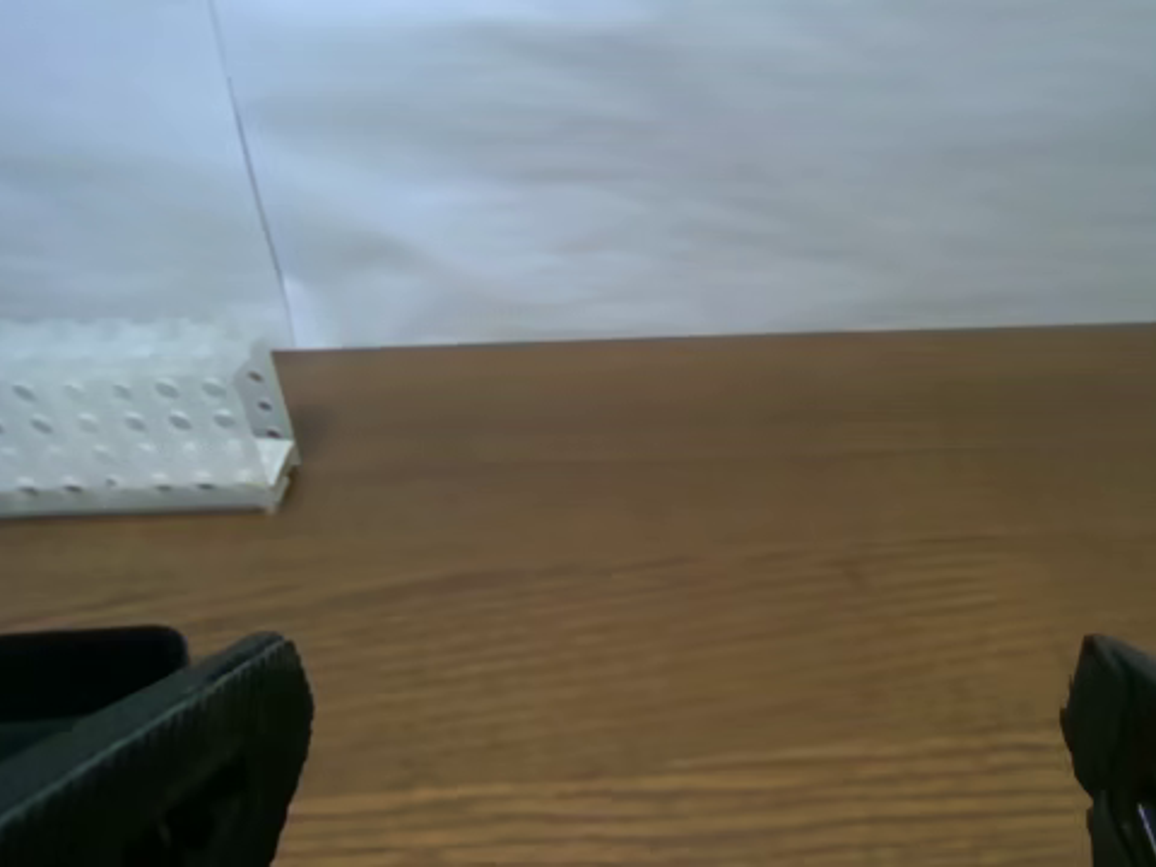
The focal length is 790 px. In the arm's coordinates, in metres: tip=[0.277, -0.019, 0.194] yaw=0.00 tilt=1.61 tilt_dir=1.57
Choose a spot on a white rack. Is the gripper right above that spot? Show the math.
White rack: at (102, 417)
Where the gripper would land: below the image
Gap right in the image ≈ -0.316 m
Gap up in the image ≈ 0.260 m
Image right, in the arm's axes = (cos(yaw), sin(yaw)) = (cos(0.00), sin(0.00)) = (1.000, 0.000)
Image up, in the arm's axes = (-sin(yaw), cos(yaw)) = (0.000, 1.000)
Move = gap right × image right + gap up × image up = -0.316 × (1.000, 0.000) + 0.260 × (0.000, 1.000) = (-0.316, 0.260) m
Target = tip + move = (0.277, -0.019) + (-0.316, 0.260) = (-0.039, 0.241) m
Distance to move = √((-0.316)² + 0.260²) = 0.409 m
Lined up (within 0.02 m)? 0.409 ≥ 0.02, so no
